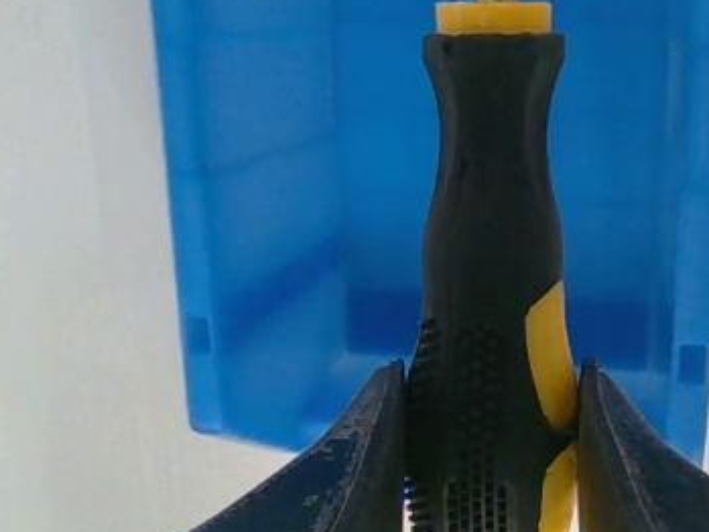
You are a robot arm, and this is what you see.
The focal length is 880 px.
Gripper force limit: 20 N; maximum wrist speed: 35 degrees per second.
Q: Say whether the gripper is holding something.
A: Yes, the gripper has an object between its fingers.
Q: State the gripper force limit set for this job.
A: The gripper force limit is 20 N.
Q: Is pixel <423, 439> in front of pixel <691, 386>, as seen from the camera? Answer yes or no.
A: yes
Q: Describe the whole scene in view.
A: Two dark gripper fingers hold an upright black and yellow handle with a textured grip near the bottom of the view. Behind it is a blue plastic bin resting on a pale surface.
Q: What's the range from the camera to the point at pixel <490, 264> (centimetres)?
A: 12.7 cm
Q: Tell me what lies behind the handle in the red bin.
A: The bin is blue, not red.
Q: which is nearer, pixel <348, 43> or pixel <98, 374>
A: pixel <348, 43>
